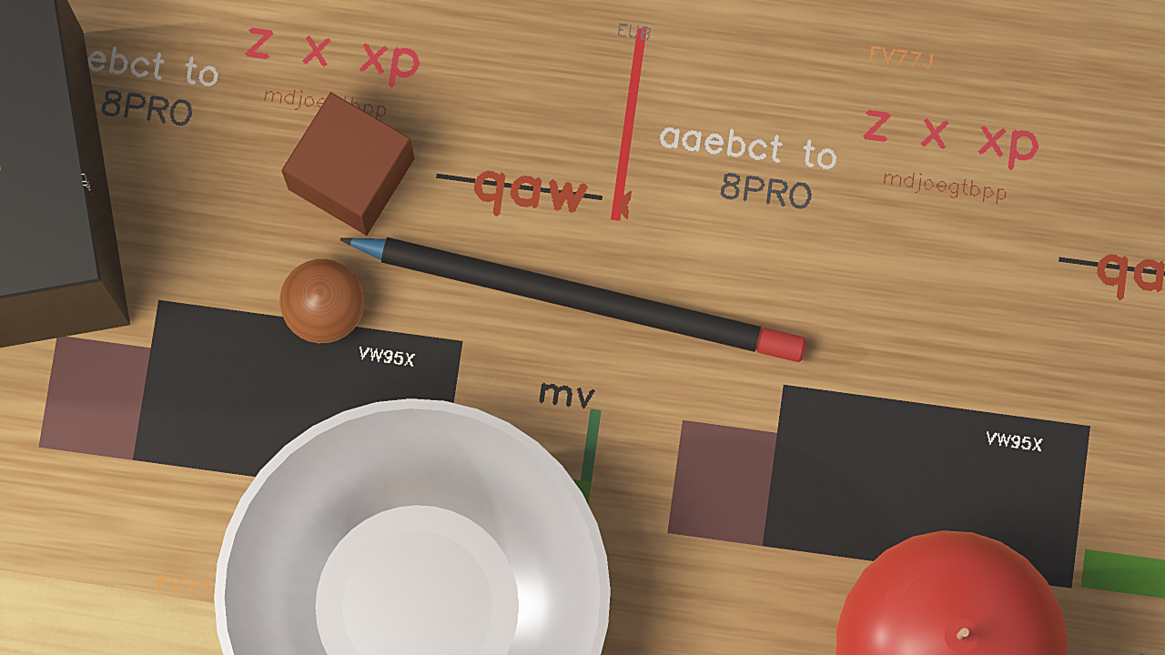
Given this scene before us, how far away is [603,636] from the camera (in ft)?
3.699

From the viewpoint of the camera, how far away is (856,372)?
3.873ft

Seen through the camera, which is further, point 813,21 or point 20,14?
point 813,21

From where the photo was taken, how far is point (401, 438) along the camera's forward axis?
3.788 feet

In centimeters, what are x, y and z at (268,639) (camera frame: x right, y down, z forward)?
(-9.5, 9.4, 114.9)

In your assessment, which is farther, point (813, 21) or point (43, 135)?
point (813, 21)

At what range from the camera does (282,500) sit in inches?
45.27

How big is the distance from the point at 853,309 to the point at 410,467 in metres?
0.147

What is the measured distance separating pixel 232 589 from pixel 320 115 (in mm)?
148

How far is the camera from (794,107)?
1.196 m

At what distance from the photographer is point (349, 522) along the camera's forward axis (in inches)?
45.92

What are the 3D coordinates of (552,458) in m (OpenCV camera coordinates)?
(-0.009, 0.039, 1.137)

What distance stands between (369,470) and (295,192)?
0.093 m

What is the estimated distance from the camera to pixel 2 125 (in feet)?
3.674

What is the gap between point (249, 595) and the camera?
1.145 metres

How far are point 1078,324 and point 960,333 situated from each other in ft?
0.121
